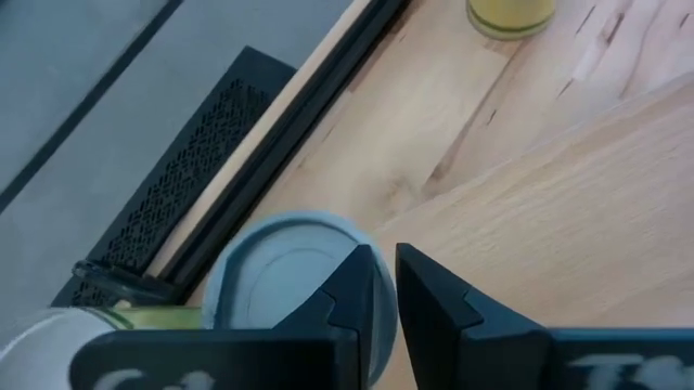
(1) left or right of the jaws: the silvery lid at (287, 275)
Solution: left
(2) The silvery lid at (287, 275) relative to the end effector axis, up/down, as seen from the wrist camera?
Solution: down 1.0 centimeters
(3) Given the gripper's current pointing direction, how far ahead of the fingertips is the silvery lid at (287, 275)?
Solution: 0.6 centimeters
